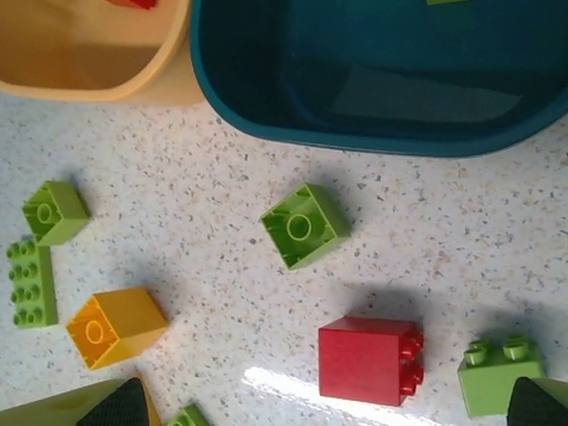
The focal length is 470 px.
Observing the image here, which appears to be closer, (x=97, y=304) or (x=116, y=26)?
(x=97, y=304)

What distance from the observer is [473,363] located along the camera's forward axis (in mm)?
183

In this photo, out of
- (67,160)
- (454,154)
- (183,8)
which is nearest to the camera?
(454,154)

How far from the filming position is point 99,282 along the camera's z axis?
326mm

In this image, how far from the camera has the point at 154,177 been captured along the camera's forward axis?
0.304m

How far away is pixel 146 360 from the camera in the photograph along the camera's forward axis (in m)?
0.304

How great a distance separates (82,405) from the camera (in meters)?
0.079

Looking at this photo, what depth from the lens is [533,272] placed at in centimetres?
19.8

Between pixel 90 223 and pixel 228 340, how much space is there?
134 millimetres

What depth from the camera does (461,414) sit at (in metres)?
0.210

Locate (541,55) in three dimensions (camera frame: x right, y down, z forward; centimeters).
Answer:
(11.2, -6.9, 19.6)

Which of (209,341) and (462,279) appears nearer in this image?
(462,279)

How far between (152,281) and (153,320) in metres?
0.028

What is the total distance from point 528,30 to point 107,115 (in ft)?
0.848

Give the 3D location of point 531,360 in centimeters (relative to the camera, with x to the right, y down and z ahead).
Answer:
(9.5, 5.7, 17.1)

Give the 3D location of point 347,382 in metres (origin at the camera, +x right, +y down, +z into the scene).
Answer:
(0.029, 0.076, 0.205)

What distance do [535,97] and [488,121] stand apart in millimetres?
21

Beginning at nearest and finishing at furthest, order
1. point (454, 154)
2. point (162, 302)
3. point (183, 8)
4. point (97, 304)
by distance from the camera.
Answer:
1. point (454, 154)
2. point (183, 8)
3. point (97, 304)
4. point (162, 302)

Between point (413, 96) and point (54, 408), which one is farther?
point (413, 96)

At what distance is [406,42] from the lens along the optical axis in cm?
22.6

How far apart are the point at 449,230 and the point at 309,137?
86 mm

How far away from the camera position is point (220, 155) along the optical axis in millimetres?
280

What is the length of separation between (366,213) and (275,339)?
88 mm
